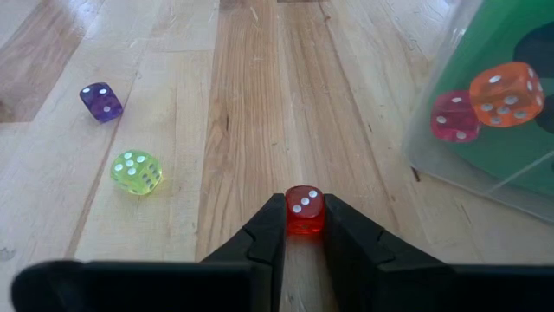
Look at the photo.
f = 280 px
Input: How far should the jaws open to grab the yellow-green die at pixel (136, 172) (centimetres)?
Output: 2.0 cm
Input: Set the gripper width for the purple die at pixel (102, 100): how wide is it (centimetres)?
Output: 1.4 cm
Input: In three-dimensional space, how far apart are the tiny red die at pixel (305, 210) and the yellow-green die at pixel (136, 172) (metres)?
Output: 0.067 m
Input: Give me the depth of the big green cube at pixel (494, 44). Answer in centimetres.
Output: 8.5 cm
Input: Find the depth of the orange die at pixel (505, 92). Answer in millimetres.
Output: 81 mm
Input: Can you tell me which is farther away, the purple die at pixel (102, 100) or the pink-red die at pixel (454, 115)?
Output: the purple die
